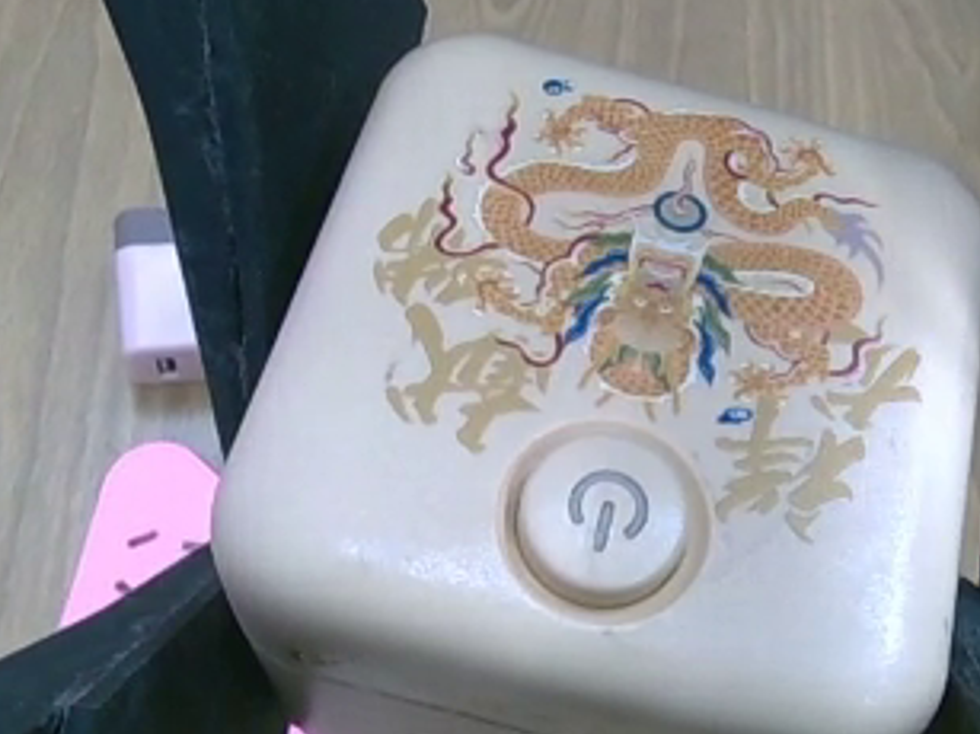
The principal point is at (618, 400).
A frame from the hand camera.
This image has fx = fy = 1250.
What are the coordinates, in centimeters, of the round power button in a camera-centered frame with axes x right, y down, z forward?
Answer: (-0.1, 0.7, 9.4)
